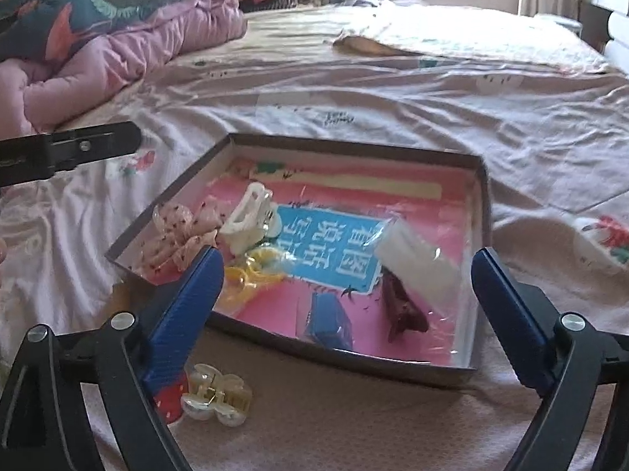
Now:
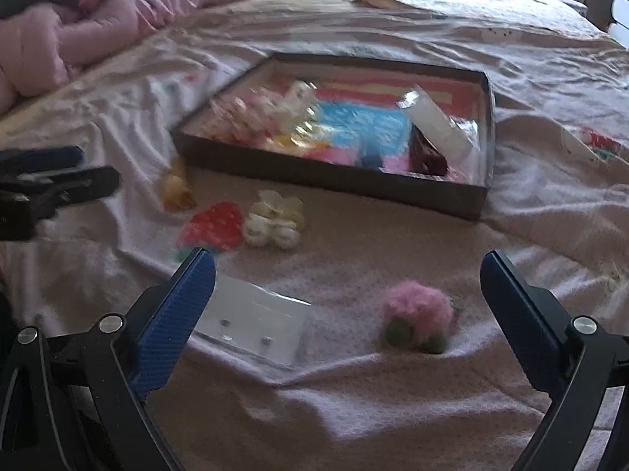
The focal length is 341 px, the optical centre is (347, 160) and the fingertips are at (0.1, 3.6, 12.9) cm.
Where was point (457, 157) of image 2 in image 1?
[442, 296]
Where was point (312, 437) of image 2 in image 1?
out of view
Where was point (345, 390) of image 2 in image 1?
out of view
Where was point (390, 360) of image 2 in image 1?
out of view
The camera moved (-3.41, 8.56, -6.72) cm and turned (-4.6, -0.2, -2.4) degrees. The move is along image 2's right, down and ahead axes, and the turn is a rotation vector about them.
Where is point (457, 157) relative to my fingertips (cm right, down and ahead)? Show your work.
Same point in image 1: (442, 296)
Lens distortion: too large to triangulate
Depth ≈ 29.6 cm
Right of the camera ≈ 10.0 cm
Down from the camera ≈ -0.3 cm
Offset = (right, down, depth) - fingertips = (10.0, -0.3, 29.6) - (0.1, 3.6, 12.9) = (9.9, -3.9, 16.7) cm
If I closed now, would that point be between the fingertips? no
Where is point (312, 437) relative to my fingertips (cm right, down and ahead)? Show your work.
Same point in image 1: out of view, so can't triangulate
Depth ≈ 12.1 cm
Right of the camera ≈ -1.6 cm
Down from the camera ≈ 13.1 cm
Offset = (right, down, depth) - fingertips = (-1.6, 13.1, 12.1) - (0.1, 3.6, 12.9) = (-1.7, 9.5, -0.8) cm
If I closed now, would that point be between the fingertips? no
